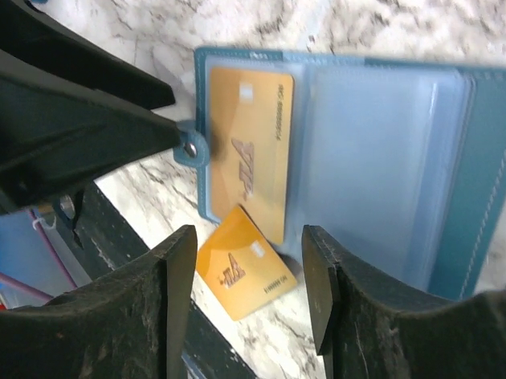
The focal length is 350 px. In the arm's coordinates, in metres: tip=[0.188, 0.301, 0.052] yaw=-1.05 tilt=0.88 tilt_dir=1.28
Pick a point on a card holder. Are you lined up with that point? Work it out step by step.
Card holder: pixel (411, 128)
Spot straight below the gripper: (290, 212)
Offset right in the picture ≈ 0.056 m
Offset up in the picture ≈ 0.047 m
Picture right, in the arm's axes = (cos(yaw), sin(yaw)) = (cos(-1.05), sin(-1.05)) = (0.498, -0.867)
Picture up, in the arm's axes = (-sin(yaw), cos(yaw)) = (0.867, 0.498)
Move = offset right · picture right + offset up · picture up = 0.056 · (0.498, -0.867) + 0.047 · (0.867, 0.498) = (0.069, -0.025) m
New position = tip + move = (0.188, 0.301) + (0.069, -0.025) = (0.257, 0.276) m
Distance to move = √(0.069² + (-0.025)²) = 0.073 m
Lined up (within 0.02 m)? 0.073 ≥ 0.02, so no
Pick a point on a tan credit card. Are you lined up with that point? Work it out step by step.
Tan credit card: pixel (250, 94)
Spot straight below the gripper: (290, 212)
Offset right in the picture ≈ -0.023 m
Offset up in the picture ≈ 0.057 m
Picture right, in the arm's axes = (cos(yaw), sin(yaw)) = (cos(-1.05), sin(-1.05)) = (0.498, -0.867)
Picture up, in the arm's axes = (-sin(yaw), cos(yaw)) = (0.867, 0.498)
Move = offset right · picture right + offset up · picture up = -0.023 · (0.498, -0.867) + 0.057 · (0.867, 0.498) = (0.038, 0.048) m
New position = tip + move = (0.188, 0.301) + (0.038, 0.048) = (0.226, 0.349) m
Distance to move = √(0.038² + 0.048²) = 0.061 m
Lined up (within 0.02 m)? 0.061 ≥ 0.02, so no
